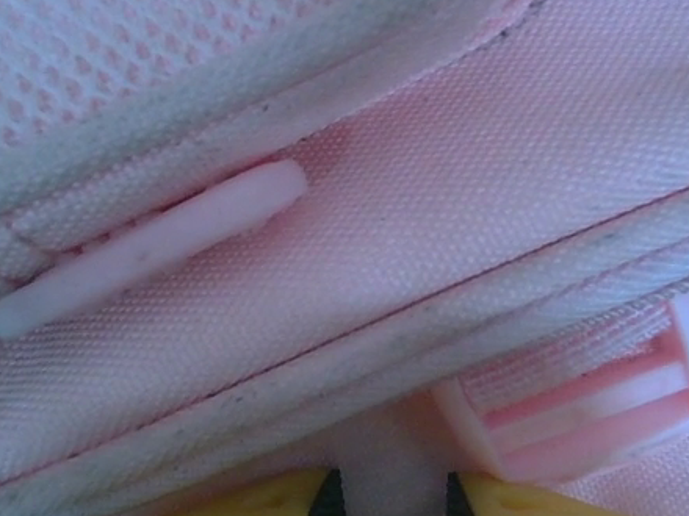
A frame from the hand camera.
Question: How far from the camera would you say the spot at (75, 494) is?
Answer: 74 millimeters

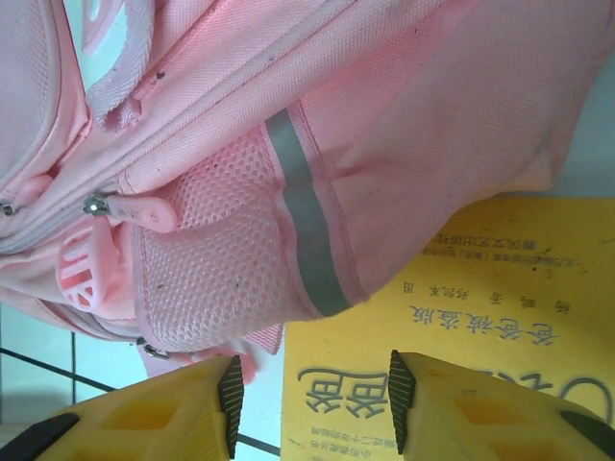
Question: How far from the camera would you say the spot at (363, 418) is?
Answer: 139 millimeters

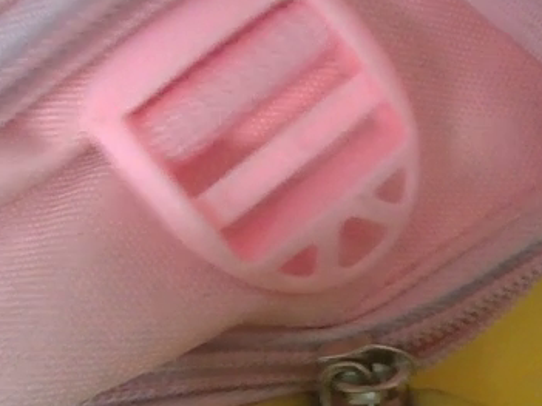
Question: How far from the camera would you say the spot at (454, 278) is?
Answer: 82 millimeters

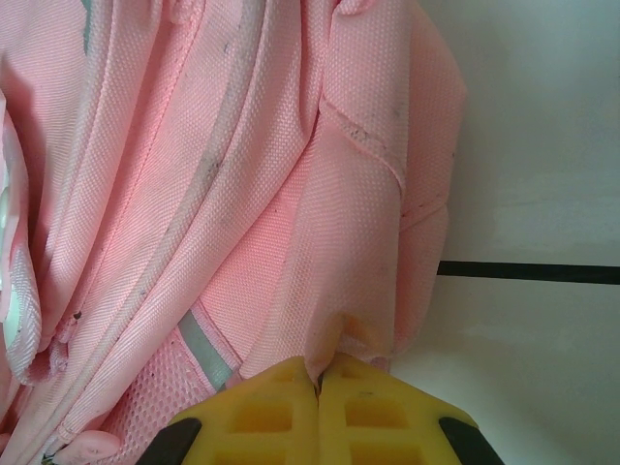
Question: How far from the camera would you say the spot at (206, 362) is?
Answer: 133 millimeters

